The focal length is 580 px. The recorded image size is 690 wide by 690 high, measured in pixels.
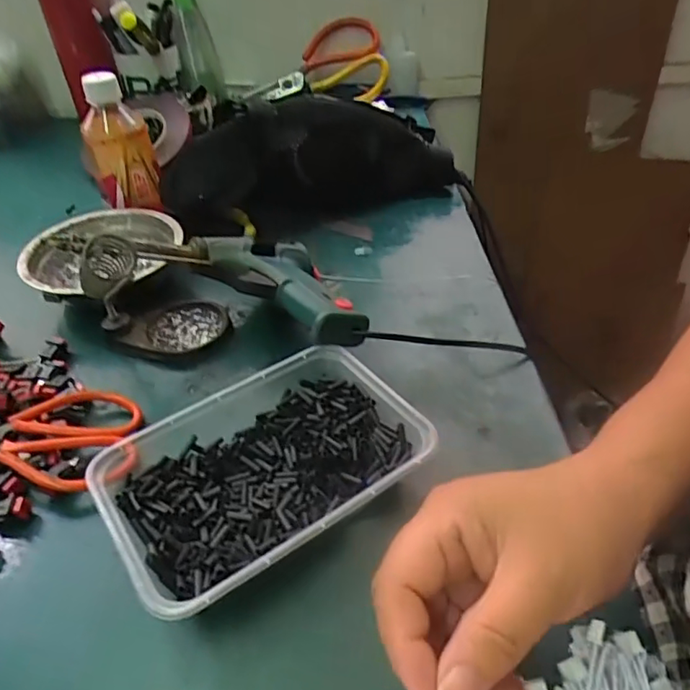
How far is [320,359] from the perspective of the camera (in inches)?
14.54

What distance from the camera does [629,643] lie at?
218mm

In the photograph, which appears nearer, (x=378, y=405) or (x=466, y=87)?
(x=378, y=405)

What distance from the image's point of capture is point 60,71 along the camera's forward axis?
74.7 centimetres

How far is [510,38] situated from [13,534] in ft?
2.35

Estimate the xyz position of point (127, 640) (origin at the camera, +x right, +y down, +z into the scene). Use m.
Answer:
(-0.104, 0.141, 0.275)

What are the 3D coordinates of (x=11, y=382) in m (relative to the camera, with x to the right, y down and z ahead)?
(-0.227, 0.026, 0.395)

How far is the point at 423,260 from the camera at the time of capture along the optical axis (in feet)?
1.65

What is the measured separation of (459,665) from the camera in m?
0.18

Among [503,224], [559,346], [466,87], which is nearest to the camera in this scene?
[466,87]

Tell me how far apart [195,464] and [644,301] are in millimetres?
919

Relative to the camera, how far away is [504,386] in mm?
391

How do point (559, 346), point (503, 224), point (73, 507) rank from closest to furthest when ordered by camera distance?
point (73, 507), point (503, 224), point (559, 346)

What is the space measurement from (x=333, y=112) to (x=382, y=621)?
0.45 metres

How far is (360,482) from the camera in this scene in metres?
0.32

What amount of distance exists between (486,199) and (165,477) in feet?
2.17

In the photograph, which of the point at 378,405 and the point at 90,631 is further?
the point at 378,405

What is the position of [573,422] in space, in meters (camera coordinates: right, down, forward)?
(0.417, 0.141, 1.044)

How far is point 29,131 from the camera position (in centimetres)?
76.2

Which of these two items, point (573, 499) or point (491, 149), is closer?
point (573, 499)

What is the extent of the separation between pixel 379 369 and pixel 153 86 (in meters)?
0.53

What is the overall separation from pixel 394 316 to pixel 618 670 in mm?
288

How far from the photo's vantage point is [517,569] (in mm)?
193
